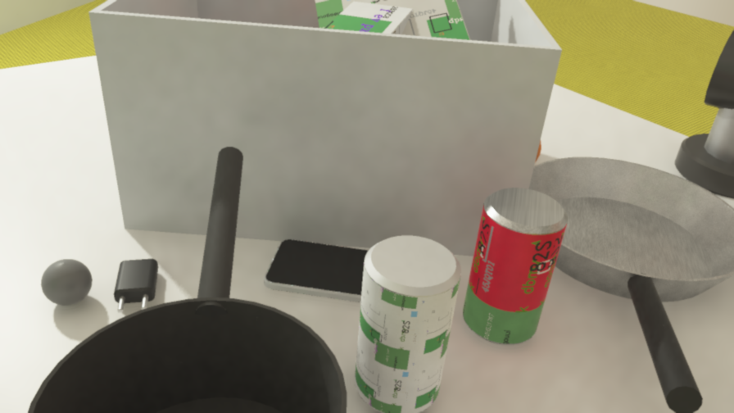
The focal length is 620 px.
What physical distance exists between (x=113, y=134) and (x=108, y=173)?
16.6 centimetres

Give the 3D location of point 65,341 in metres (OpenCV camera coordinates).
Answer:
(-0.243, 0.109, 0.498)

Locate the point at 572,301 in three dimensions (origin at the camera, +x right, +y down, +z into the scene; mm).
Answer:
(195, 90, 586)

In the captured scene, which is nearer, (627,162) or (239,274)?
(239,274)

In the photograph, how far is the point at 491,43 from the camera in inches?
20.56

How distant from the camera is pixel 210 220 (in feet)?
1.547

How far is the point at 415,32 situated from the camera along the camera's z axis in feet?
2.070

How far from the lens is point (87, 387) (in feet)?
1.250

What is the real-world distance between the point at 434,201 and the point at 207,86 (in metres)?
0.238

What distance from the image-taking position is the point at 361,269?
1.942 feet

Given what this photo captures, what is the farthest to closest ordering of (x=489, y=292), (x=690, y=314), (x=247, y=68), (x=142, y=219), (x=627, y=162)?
(x=627, y=162)
(x=142, y=219)
(x=690, y=314)
(x=247, y=68)
(x=489, y=292)

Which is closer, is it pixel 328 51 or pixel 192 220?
pixel 328 51

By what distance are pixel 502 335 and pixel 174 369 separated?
0.863ft

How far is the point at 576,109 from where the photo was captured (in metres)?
1.006

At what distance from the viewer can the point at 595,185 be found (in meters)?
0.751

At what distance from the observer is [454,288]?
407mm

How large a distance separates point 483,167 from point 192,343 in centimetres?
30.8
